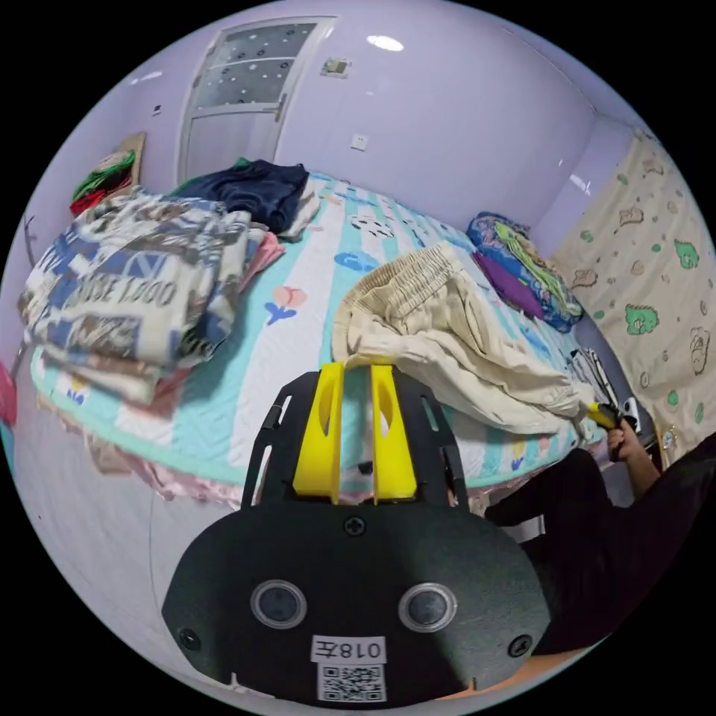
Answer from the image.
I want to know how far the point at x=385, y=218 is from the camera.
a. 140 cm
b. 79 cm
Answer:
b.
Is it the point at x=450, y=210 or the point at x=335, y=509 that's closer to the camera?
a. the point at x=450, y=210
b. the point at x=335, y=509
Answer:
b.
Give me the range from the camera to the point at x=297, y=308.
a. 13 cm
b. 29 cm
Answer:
b.
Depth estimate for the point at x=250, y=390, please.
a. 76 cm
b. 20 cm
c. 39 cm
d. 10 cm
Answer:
b.
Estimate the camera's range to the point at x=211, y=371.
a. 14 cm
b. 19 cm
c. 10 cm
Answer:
b.
